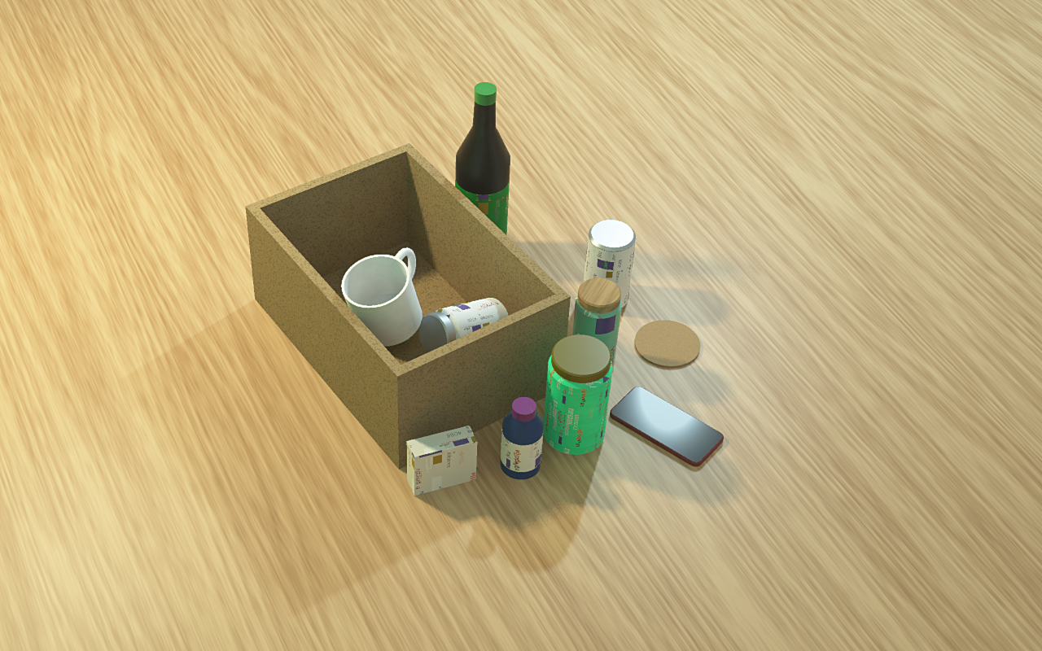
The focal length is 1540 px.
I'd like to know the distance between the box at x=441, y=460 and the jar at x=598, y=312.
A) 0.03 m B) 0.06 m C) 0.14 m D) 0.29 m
D
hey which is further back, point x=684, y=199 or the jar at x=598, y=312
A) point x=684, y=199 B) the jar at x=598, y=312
A
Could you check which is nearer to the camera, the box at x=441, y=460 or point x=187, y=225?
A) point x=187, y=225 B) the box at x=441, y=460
B
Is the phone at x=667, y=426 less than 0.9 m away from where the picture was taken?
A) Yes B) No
B
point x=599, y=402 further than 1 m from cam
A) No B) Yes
B
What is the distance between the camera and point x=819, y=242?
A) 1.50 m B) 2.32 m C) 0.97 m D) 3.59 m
B
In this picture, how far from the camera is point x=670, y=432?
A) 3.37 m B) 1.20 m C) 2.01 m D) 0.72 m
C
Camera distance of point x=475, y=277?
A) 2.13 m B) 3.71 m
A
